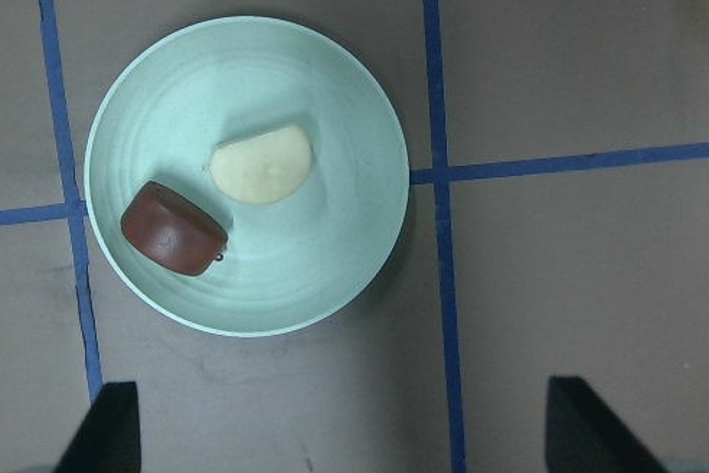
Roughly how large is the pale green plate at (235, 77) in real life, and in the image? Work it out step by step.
Actual size ≈ 20.0 cm
Opposite edges: (85, 176), (408, 176)
Size in the image = 408 - 85 = 323 px
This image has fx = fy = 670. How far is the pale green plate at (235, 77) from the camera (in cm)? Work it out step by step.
Distance from the camera = focal length × actual size / size in the image = 670 × 20.0 / 323 = 41.5 cm
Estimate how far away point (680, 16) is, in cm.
42.7
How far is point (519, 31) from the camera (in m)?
0.43
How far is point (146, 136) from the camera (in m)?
0.43
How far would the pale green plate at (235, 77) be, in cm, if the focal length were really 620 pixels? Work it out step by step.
Distance from the camera = focal length × actual size / size in the image = 620 × 20.0 / 323 = 38.4 cm
